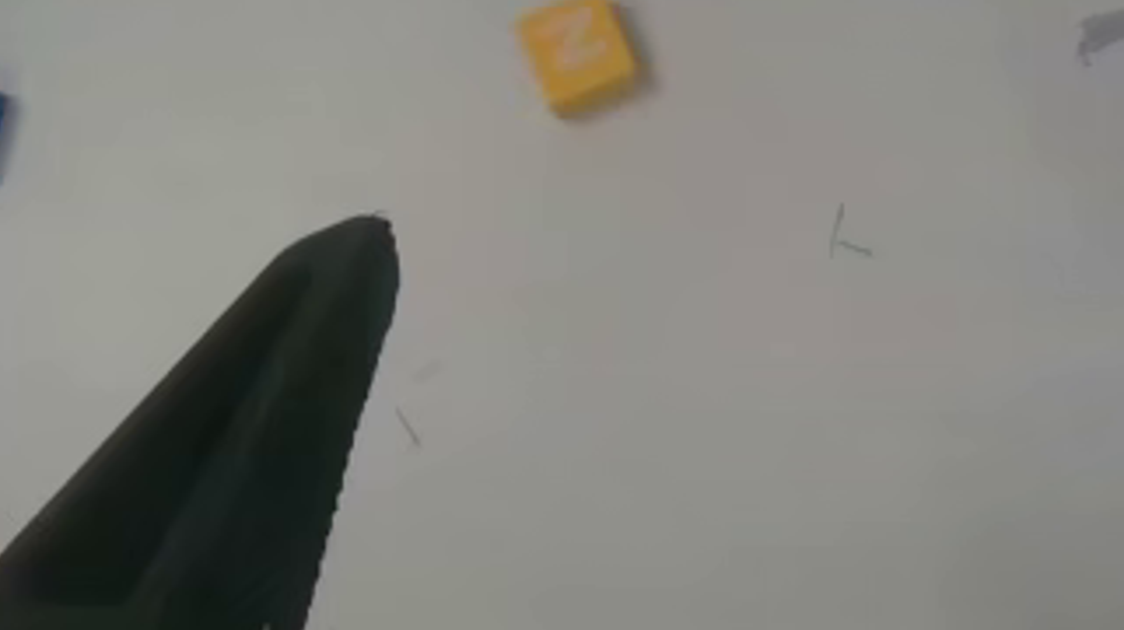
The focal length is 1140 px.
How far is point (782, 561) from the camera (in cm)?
34.1
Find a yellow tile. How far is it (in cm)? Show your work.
Pixel: (572, 33)
Endpoints: (558, 1), (601, 104)
Size in the image = √((601 − 558)² + (104 − 1)²) = 112 px
Physical size ≈ 3.4 cm
Distance from the camera = focal length × physical size / size in the image = 1140 × 3.4 / 112 = 34.6 cm
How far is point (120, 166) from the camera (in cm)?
36.1
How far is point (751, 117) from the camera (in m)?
0.355
